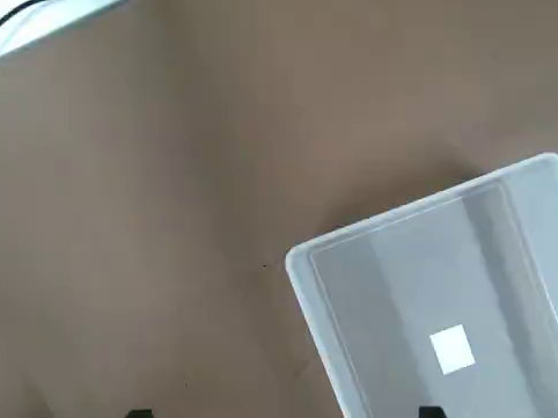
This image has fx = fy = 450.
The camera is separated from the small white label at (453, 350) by 18.5 in.
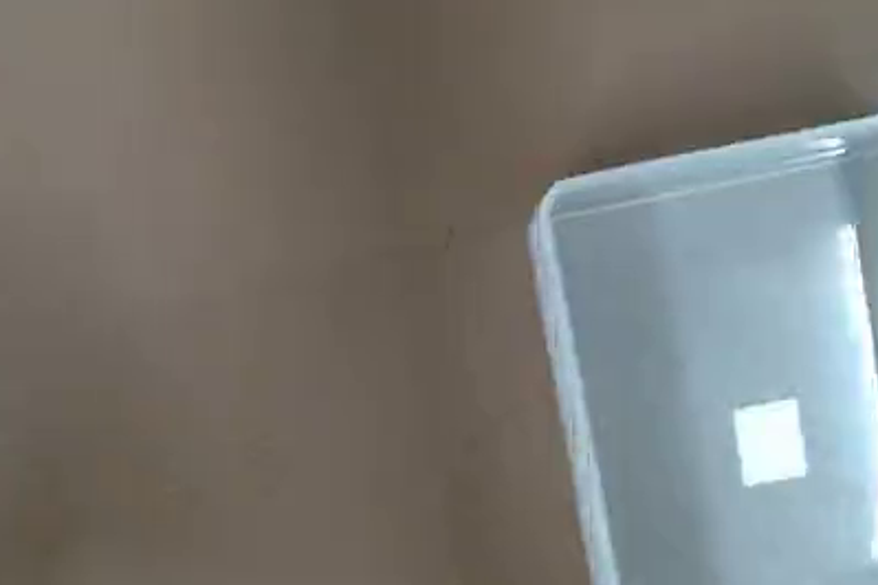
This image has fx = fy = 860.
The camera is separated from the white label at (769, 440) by 18.7 in.
